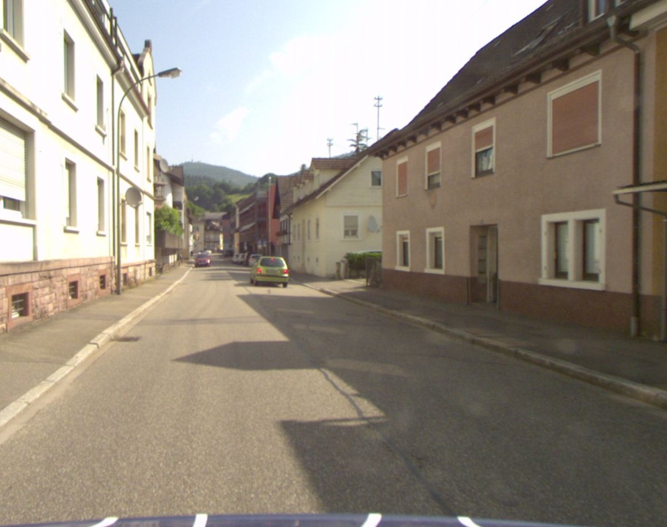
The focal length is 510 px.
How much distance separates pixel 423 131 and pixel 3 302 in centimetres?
1361

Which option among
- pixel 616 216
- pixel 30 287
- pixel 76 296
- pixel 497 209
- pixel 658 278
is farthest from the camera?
pixel 497 209

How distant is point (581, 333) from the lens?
37.7 feet

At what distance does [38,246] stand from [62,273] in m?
1.66

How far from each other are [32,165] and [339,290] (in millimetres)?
15162

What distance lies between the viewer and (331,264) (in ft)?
107

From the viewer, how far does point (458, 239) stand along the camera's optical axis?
1621cm

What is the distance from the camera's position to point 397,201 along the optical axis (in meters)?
20.5

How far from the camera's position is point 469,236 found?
15609 mm

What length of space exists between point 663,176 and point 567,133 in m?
2.57

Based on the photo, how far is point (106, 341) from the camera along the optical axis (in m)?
8.66

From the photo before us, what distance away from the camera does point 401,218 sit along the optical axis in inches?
796

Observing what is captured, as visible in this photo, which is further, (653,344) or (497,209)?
(497,209)

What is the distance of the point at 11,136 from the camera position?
871 centimetres

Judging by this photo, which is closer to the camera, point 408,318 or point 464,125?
point 408,318

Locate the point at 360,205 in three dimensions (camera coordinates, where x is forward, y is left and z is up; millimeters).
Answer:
(32650, -1222, 3568)

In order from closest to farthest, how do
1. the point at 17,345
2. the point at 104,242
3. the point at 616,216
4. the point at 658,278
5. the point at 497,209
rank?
the point at 17,345, the point at 658,278, the point at 616,216, the point at 497,209, the point at 104,242

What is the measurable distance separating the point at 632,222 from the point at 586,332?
2.30 metres

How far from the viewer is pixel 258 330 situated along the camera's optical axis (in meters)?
10.9

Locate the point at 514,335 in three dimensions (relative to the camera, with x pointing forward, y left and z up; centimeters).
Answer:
(1141, -333, -142)

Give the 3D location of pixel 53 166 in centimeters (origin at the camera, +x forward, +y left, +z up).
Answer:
(1069, 650, 226)

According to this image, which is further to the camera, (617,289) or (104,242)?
(104,242)

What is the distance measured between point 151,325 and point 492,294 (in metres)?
9.36
